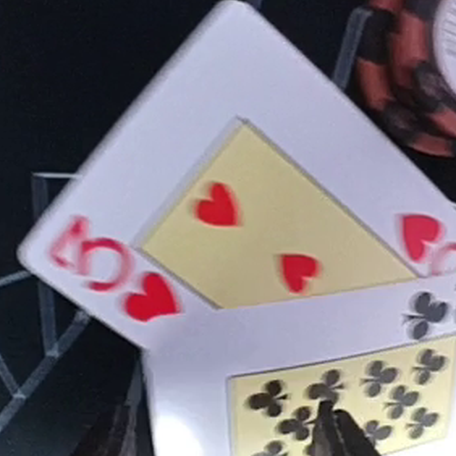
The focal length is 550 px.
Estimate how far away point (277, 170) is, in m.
0.105
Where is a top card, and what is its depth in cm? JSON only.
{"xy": [243, 186], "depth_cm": 10.4}
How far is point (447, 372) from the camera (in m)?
0.120
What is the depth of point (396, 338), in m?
0.115
